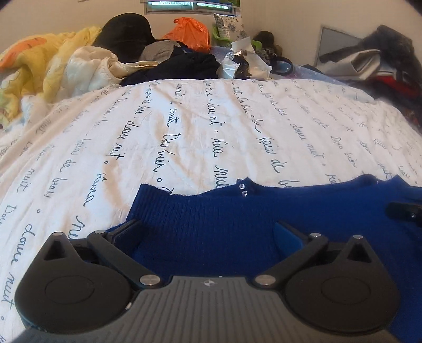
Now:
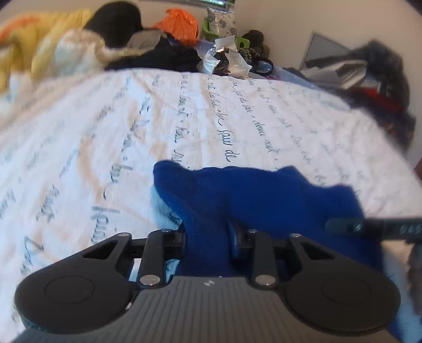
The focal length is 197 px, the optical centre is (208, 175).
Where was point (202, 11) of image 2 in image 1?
[209, 17]
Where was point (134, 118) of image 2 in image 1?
[163, 132]
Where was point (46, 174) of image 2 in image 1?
[68, 204]
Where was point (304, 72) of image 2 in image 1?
[319, 67]
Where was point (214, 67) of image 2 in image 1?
[234, 71]
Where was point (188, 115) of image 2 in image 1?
[221, 124]
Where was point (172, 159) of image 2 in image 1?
[215, 176]
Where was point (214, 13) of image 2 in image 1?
[222, 18]
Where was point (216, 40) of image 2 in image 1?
[232, 43]
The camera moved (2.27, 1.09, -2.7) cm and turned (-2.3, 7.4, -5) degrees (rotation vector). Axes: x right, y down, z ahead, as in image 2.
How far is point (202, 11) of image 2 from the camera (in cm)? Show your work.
Same point in image 1: (209, 17)
Lens distortion: too large to triangulate
Estimated depth ≈ 164.7 cm
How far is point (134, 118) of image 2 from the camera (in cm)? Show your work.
Same point in image 1: (163, 132)
Lens distortion: too large to triangulate
Estimated depth ≈ 27.1 cm
